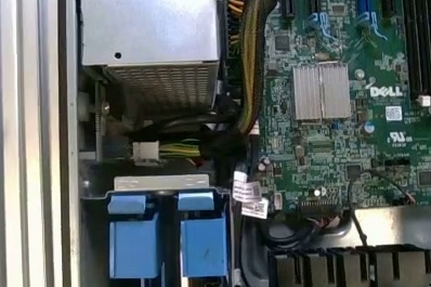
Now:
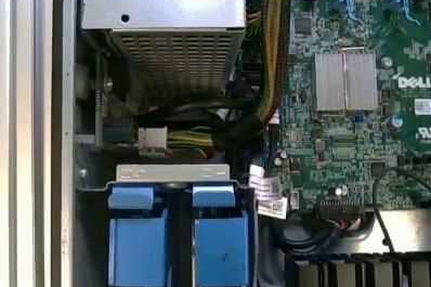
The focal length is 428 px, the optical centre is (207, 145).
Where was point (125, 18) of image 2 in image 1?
[117, 56]
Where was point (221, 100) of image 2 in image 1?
[206, 115]
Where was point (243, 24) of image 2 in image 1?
[216, 57]
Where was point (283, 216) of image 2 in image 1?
[264, 216]
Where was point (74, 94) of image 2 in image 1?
[77, 119]
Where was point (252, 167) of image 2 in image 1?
[236, 173]
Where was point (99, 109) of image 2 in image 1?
[98, 130]
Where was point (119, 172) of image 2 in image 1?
[116, 183]
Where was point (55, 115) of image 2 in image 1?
[63, 138]
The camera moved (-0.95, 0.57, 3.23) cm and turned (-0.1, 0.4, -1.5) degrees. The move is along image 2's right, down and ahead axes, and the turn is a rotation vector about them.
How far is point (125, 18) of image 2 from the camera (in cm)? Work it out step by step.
Same point in image 1: (117, 56)
Lens distortion: small
Without the rotation = (117, 56) rotated by (0.1, -0.4, 1.5) degrees = (116, 53)
Disparity in y = 53 − 18 = 35 px
Pixels from centre = 53 − 145 = -92 px
Depth = (focal length × move down − pixels from centre × move ahead) ÷ disparity = (428 × 0.57 − (-92) × 3.23) ÷ 35 = (243.96 − (-297.16)) ÷ 35 = 541.12 ÷ 35 = 15.5 cm
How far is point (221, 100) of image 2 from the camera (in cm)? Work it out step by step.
Same point in image 1: (206, 115)
Lens distortion: small
Without the rotation = (206, 115) rotated by (0.1, -0.4, 1.5) degrees = (204, 114)
Disparity in x = 204 − 221 = -17 px
Pixels from centre = 204 − 207 = -3 px
Depth = (focal length × move right − pixels from centre × move ahead) ÷ disparity = (428 × (-0.95) − (-3) × 3.23) ÷ (-17) = (-406.6 − (-9.69)) ÷ (-17) = -396.91 ÷ (-17) = 23.3 cm
